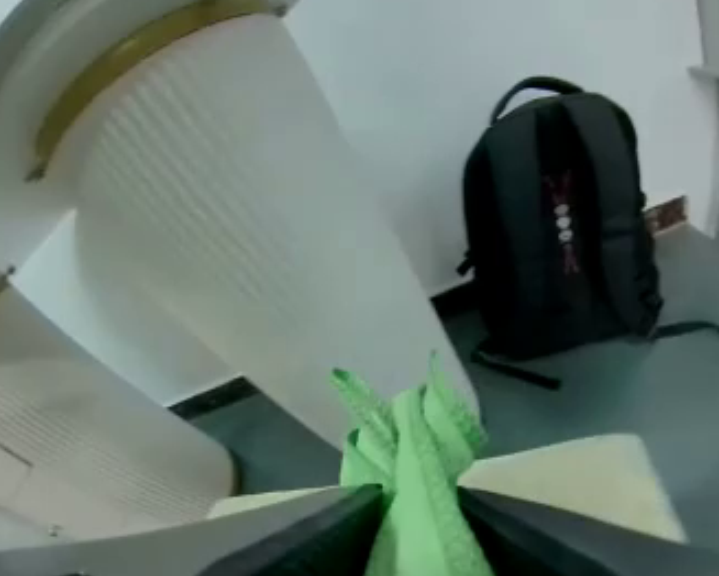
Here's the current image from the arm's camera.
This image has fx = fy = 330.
The distance from the camera to pixel x=155, y=179 comes out to 22.9 centimeters.
The straight-line distance between pixel x=155, y=179 and pixel x=412, y=304 is 30.3 centimeters.
In terms of distance to the camera, between pixel x=218, y=403 and pixel x=517, y=183 the larger belongs to pixel x=218, y=403.
